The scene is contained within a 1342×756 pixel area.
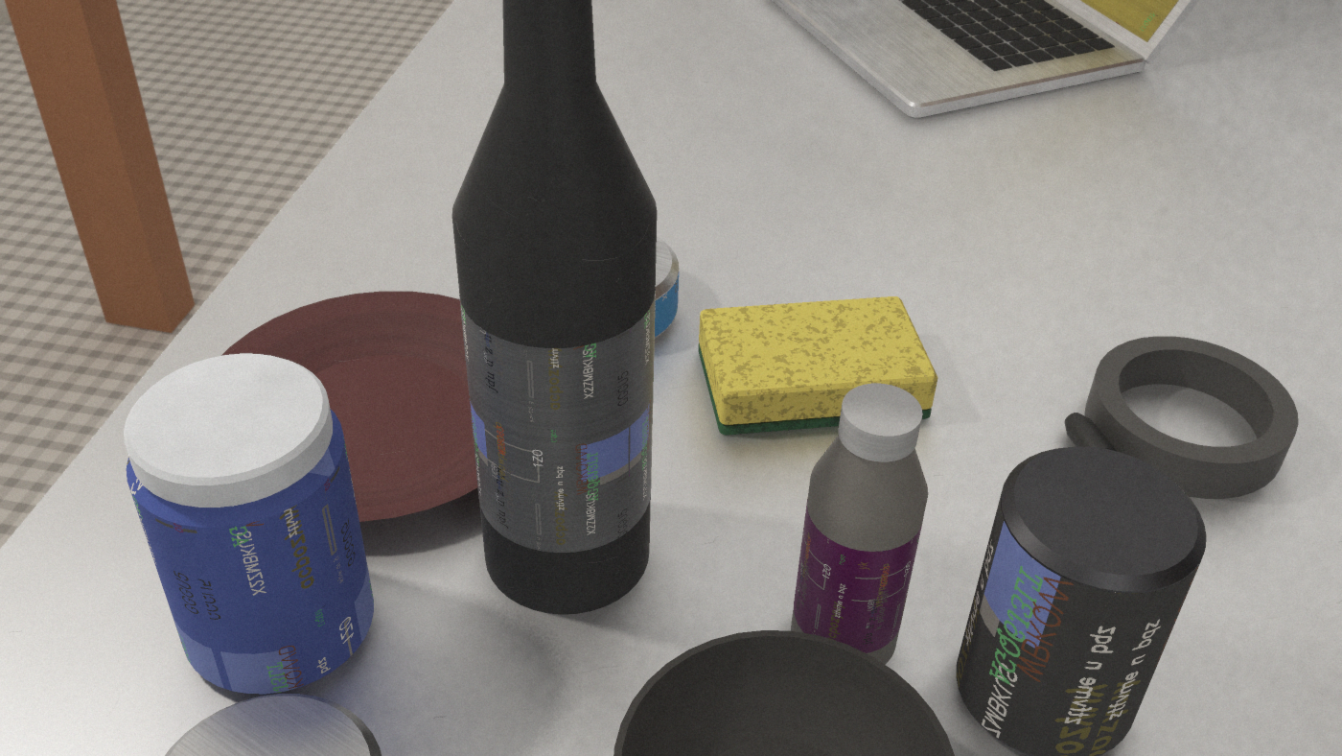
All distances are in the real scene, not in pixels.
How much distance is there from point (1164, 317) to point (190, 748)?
56.6 centimetres

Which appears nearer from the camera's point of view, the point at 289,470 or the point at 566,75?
the point at 566,75

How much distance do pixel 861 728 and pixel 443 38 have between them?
68.4 centimetres

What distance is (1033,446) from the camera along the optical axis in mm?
668

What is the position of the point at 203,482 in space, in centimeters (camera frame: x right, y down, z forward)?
(-16.5, 3.7, 46.1)

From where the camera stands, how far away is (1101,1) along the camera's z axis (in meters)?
1.031

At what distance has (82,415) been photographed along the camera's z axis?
191.2 cm

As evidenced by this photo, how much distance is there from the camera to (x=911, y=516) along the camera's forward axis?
499 mm

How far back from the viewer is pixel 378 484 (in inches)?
24.76

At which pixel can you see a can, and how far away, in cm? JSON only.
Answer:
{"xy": [1076, 600], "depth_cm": 46.2}

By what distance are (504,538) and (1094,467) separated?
0.242 m

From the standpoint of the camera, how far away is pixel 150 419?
48.3 centimetres

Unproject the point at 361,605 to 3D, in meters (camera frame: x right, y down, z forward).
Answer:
(-0.129, 0.095, 0.546)

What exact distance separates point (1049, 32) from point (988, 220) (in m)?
0.268

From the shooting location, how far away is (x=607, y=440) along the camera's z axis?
0.517 m

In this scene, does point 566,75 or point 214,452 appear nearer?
point 566,75

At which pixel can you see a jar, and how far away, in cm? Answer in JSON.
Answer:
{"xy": [251, 520], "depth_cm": 47.2}

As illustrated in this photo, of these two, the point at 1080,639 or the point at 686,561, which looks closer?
the point at 1080,639

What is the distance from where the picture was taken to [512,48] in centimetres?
43.4
